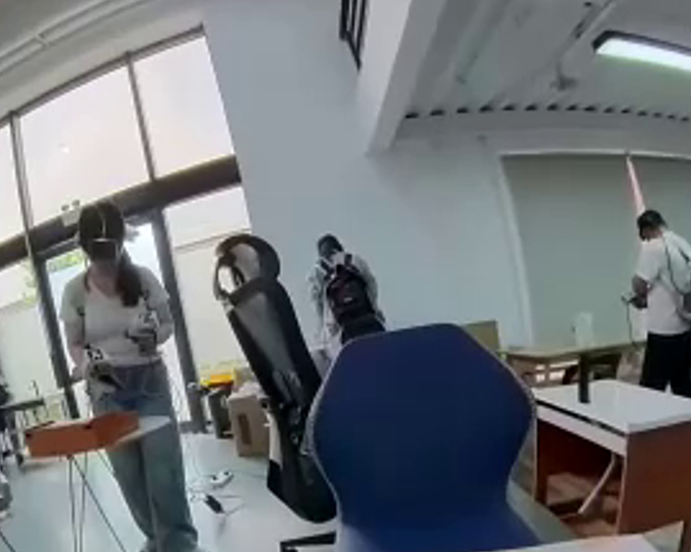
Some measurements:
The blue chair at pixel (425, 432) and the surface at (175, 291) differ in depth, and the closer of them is the blue chair at pixel (425, 432).
